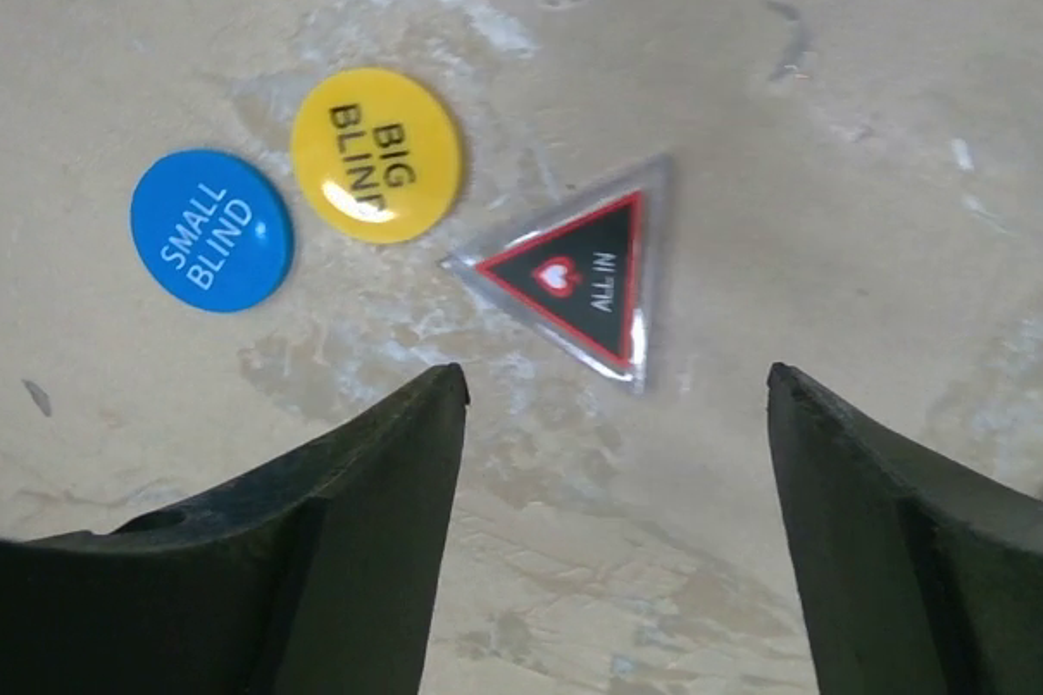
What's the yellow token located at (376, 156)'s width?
50 mm
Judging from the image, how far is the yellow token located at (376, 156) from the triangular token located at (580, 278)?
67 mm
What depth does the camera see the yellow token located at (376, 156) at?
211 mm
